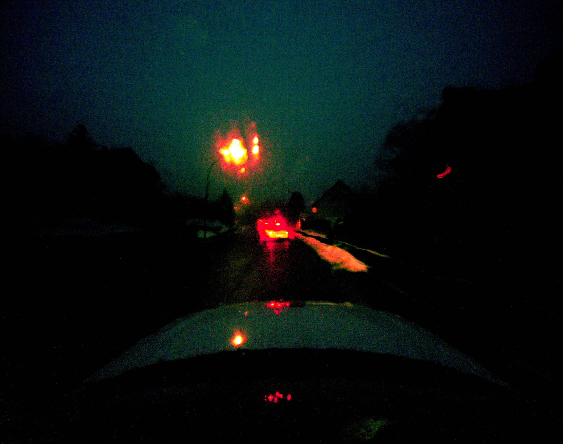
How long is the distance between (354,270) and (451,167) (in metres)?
10.2

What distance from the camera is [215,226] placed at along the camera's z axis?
28920 mm

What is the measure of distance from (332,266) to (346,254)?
74 cm

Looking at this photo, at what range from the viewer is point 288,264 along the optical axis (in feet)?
24.1

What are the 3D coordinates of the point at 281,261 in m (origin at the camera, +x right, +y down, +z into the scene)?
(-0.14, 1.54, 8.03)

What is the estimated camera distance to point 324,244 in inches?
448

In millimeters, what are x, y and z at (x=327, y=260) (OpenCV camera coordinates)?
(1611, 1515, 8018)

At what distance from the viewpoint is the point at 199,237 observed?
1793 cm

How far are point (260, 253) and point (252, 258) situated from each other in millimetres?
1187

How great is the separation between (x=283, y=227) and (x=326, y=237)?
420cm

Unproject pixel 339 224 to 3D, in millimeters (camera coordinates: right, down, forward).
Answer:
(3821, 257, 14985)

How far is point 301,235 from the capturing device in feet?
63.6

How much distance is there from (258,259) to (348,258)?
3545 millimetres

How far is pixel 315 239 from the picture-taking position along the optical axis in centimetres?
1404

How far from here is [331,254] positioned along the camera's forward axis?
8.54 m

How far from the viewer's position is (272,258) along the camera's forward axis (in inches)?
344

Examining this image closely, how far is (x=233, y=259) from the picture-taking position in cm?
857
